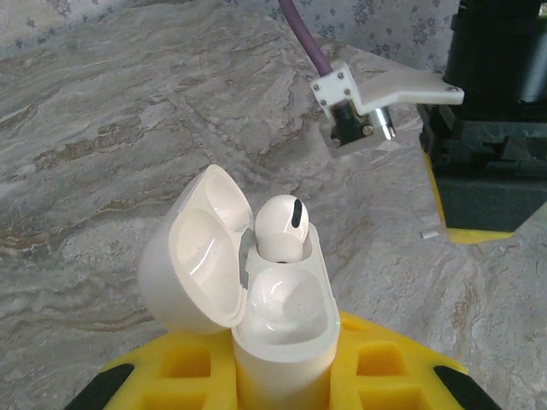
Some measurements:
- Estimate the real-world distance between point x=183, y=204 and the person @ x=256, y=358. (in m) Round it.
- The camera can't see the person from here.
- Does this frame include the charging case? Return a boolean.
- True
